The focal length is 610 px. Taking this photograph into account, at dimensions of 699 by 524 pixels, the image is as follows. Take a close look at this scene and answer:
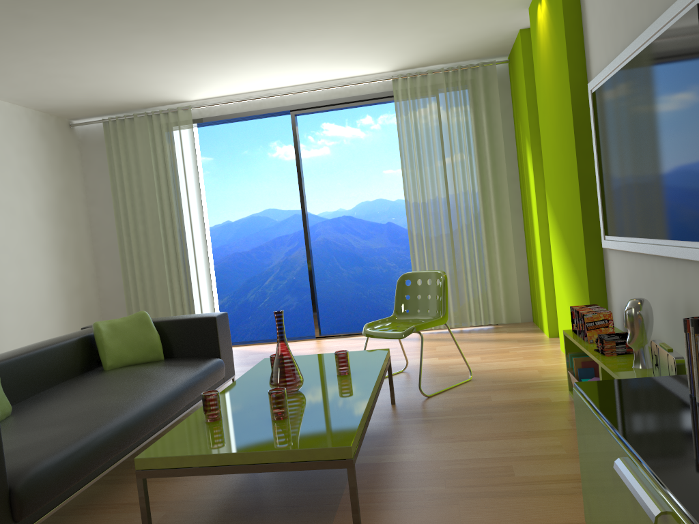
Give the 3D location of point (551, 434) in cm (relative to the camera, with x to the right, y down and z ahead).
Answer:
(98, 84, 294)

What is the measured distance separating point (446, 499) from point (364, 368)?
3.29ft

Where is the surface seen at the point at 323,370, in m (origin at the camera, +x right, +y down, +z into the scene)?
(-0.14, 0.60, 3.32)

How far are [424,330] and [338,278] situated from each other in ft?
21.1

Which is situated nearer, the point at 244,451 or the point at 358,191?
the point at 244,451

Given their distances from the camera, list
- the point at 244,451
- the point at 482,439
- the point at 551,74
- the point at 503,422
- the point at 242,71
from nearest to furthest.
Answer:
the point at 244,451, the point at 482,439, the point at 503,422, the point at 551,74, the point at 242,71

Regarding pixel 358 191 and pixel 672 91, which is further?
pixel 358 191

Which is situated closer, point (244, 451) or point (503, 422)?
point (244, 451)

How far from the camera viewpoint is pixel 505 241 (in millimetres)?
5970

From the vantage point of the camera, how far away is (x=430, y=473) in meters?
2.64

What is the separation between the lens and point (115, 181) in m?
6.56

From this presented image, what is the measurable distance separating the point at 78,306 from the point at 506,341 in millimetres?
4369

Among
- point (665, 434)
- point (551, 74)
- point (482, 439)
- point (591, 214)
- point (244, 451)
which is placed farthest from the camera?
point (551, 74)

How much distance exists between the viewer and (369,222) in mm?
12498

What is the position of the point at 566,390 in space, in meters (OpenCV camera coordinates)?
(1.30, 0.77, 3.64)

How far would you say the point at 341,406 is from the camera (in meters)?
2.60

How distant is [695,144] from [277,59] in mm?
3808

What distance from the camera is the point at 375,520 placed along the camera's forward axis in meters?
2.26

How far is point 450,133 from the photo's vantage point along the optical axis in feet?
19.5

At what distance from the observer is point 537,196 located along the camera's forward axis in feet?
16.9

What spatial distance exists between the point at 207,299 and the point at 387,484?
4261mm

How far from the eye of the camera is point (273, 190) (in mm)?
12486

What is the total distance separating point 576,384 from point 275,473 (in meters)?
1.62
